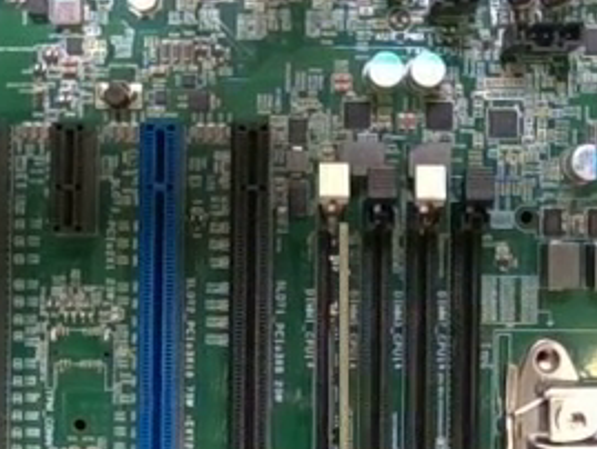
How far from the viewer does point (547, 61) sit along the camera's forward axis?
0.667 ft

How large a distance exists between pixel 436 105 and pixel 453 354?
0.188ft

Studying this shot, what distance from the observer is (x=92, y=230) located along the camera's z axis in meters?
0.201

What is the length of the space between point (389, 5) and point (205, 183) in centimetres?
6.0

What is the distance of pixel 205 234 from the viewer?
0.204m

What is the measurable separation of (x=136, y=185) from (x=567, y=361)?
0.107m

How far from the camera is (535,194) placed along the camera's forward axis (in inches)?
7.99

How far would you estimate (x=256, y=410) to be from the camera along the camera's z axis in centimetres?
20.0

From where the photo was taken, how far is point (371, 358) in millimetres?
202

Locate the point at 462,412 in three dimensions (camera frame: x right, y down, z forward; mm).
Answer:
(37, 43, 201)

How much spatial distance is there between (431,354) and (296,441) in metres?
0.037

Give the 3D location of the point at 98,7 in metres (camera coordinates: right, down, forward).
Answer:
(-0.047, -0.051, 0.204)

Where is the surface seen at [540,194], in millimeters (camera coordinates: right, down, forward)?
(56, -7, 203)

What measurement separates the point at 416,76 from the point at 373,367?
0.219 ft

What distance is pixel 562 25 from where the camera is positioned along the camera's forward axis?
19.5 cm

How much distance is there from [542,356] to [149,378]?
90 mm

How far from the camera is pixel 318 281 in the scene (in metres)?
0.202

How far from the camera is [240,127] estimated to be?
0.201 m
